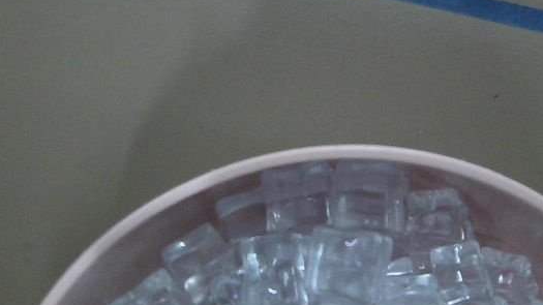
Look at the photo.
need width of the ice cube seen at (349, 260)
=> Just about 2.7 cm.
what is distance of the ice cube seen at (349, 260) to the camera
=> That's 16.4 cm.
